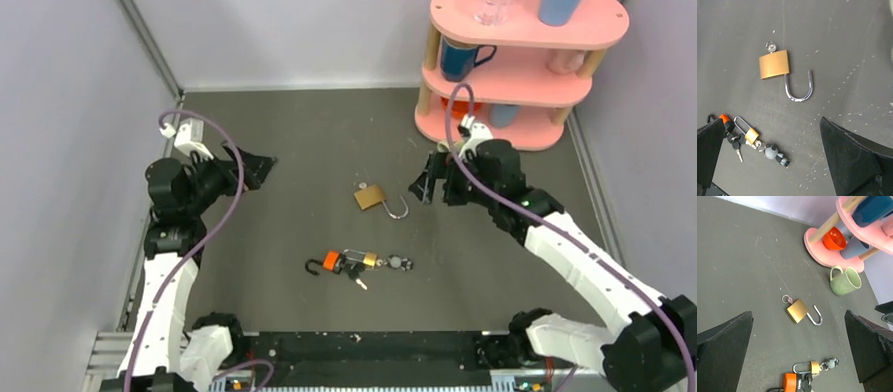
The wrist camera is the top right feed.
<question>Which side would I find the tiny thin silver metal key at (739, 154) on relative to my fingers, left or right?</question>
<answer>left</answer>
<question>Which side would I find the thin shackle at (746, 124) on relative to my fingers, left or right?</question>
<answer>left</answer>
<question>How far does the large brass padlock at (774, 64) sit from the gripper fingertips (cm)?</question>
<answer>approx. 20.7 centimetres</answer>
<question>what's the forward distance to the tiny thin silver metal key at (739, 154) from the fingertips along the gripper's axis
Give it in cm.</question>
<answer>approx. 6.2 centimetres</answer>
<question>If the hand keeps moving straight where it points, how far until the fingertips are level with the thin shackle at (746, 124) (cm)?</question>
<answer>approx. 11.4 centimetres</answer>
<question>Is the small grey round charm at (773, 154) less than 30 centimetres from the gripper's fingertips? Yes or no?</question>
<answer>yes</answer>
